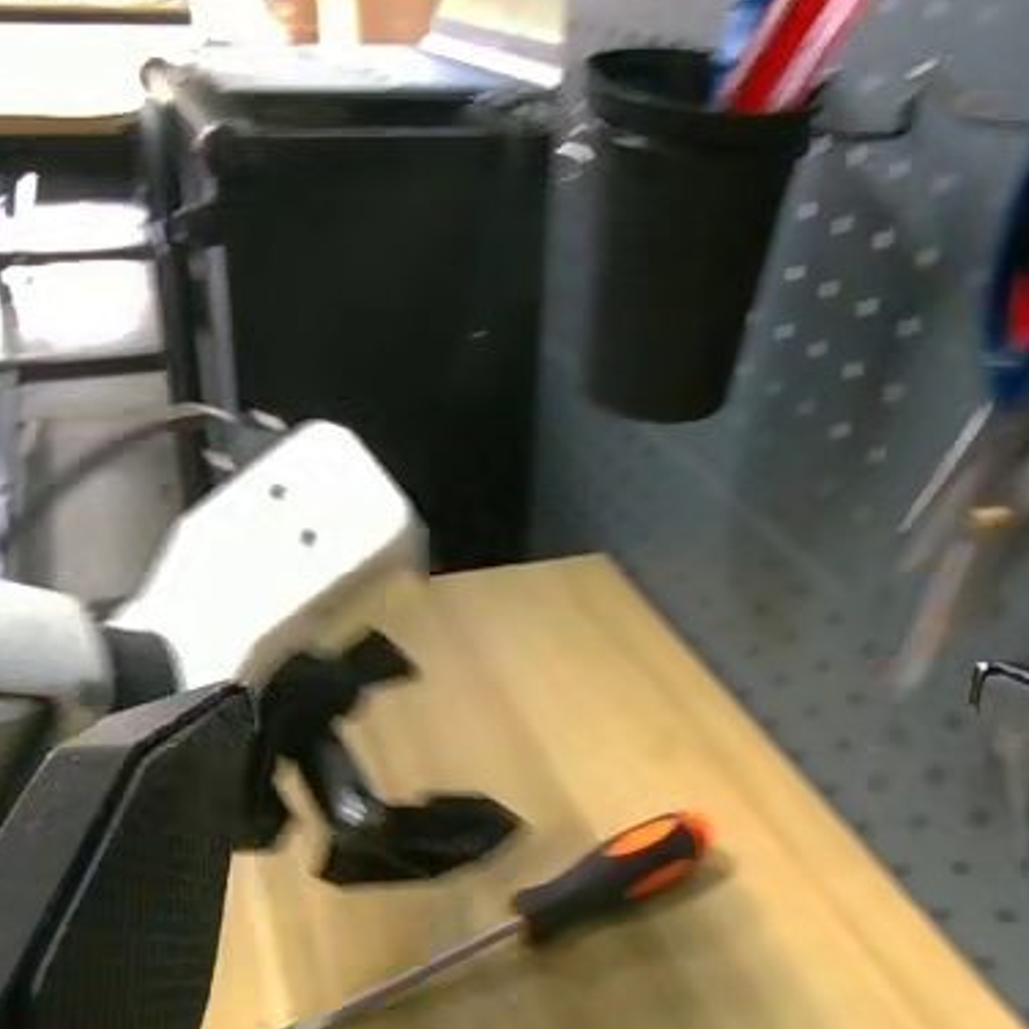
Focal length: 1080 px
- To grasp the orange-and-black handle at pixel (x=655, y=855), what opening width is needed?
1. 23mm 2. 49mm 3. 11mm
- 1.
